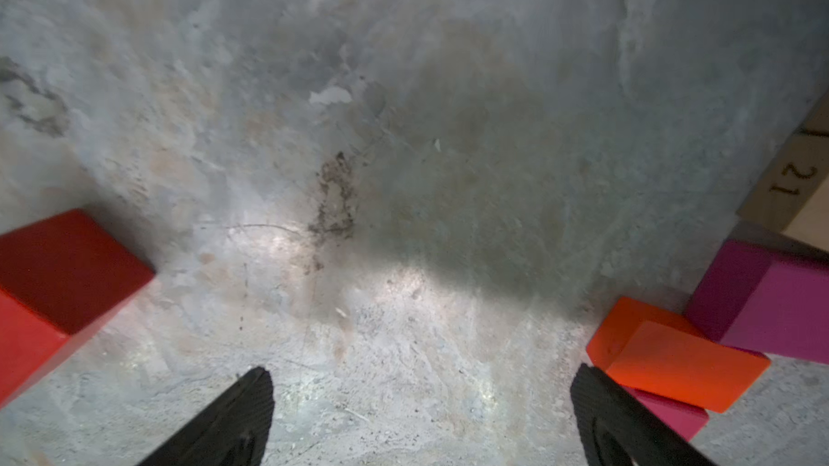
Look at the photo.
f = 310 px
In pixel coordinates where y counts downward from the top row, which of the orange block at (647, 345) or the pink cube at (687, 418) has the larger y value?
The pink cube.
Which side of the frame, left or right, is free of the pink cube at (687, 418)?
Left.
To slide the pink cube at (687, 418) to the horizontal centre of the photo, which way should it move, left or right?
Left.
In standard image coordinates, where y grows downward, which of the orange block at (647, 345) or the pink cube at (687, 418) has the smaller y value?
The orange block.
